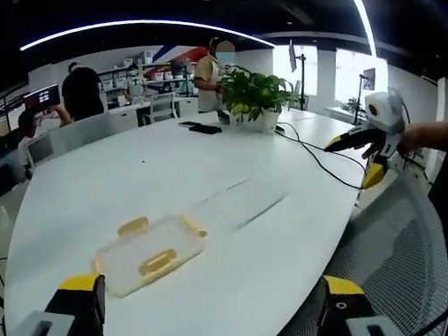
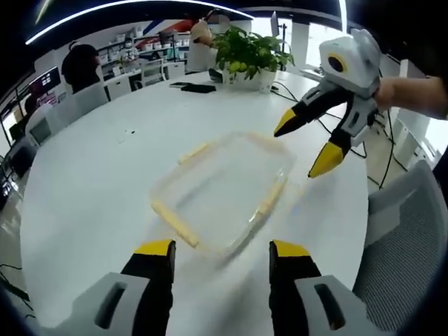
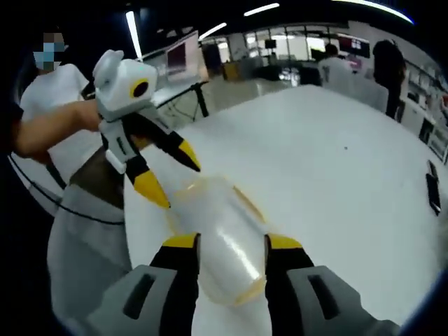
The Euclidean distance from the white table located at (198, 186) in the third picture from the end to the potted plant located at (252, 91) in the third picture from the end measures 22.6 in.
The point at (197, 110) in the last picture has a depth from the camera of 36.4 in.
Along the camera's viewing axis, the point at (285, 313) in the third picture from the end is 6.8 in out.
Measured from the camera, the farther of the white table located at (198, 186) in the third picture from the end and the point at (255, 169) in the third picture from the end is the point at (255, 169) in the third picture from the end.
